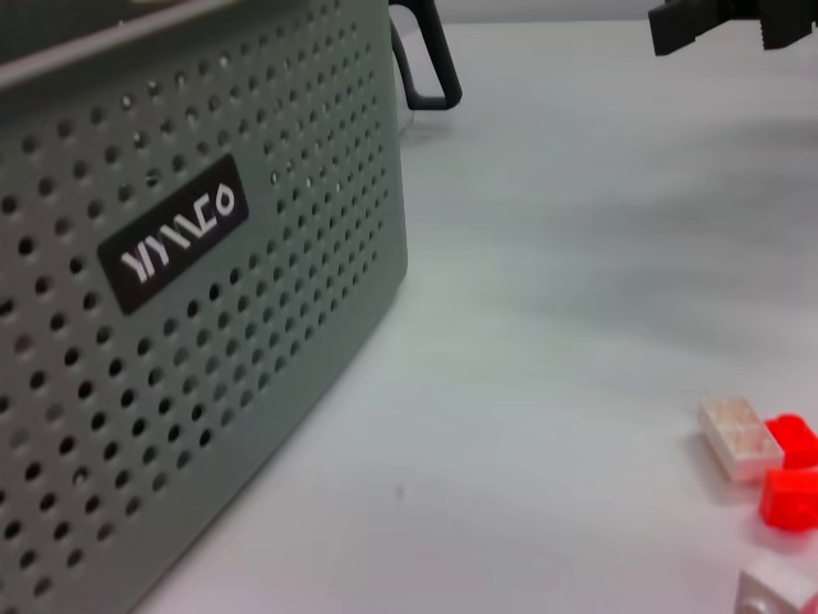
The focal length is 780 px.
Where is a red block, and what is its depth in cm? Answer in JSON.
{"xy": [787, 505], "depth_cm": 23.5}
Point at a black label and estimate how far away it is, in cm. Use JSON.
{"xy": [160, 243], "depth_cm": 21.4}
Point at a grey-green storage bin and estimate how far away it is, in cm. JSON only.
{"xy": [202, 236], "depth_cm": 22.8}
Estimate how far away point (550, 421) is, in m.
0.294
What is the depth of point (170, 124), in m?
0.212
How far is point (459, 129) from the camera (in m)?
0.581
